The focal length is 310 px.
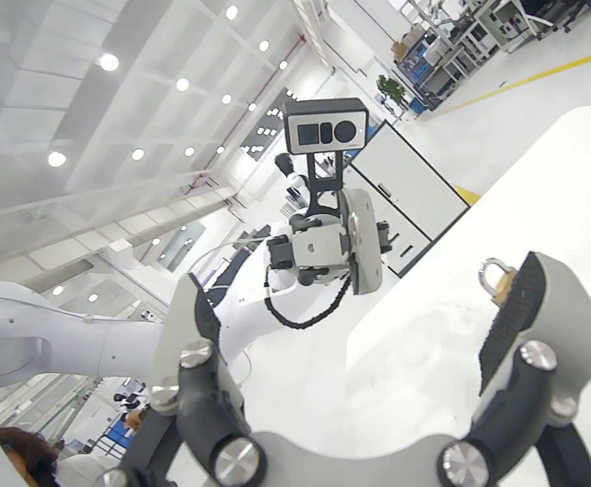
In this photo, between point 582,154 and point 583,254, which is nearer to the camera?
point 583,254

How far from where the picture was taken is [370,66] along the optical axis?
5569mm

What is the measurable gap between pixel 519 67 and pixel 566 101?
2.163m

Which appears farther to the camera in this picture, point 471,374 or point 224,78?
point 224,78

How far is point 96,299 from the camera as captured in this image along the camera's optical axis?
5315mm

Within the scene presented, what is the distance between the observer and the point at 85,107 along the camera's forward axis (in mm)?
3738

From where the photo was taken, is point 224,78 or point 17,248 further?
point 224,78

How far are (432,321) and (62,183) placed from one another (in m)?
4.988

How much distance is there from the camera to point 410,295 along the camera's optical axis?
526 millimetres

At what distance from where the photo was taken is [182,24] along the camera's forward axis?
3.968 meters

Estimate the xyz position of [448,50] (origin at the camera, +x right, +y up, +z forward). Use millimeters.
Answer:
(2597, 3321, 4907)

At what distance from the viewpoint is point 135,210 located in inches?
228.06

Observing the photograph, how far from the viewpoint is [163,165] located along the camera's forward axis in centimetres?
562.2

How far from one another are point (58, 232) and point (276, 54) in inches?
182.03

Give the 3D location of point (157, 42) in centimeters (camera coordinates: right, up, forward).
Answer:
(-165.4, 243.7, 388.7)

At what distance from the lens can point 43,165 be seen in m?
3.765

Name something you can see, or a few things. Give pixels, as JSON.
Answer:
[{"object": "small brass padlock", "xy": [496, 280]}]

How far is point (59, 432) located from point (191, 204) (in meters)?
4.052
